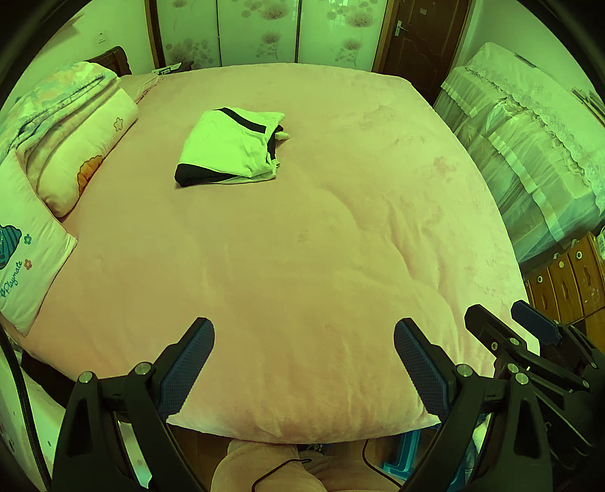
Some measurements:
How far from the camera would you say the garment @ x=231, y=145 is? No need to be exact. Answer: 54 centimeters
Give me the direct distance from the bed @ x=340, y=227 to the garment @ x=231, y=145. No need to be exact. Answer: 36 centimeters
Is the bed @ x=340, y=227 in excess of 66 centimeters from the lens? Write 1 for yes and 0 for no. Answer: 0
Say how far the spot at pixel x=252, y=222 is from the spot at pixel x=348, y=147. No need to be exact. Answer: 38 centimeters
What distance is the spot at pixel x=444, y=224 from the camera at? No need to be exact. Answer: 50 centimeters
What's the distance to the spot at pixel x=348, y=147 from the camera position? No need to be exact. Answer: 63 centimeters
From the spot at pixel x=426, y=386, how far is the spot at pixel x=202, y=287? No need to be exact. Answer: 40 centimeters
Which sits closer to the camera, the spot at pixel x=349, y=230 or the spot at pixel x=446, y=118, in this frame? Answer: the spot at pixel x=349, y=230
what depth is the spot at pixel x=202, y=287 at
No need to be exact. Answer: 40 centimeters
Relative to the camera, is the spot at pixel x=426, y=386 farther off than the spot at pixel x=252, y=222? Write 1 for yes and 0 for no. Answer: 0
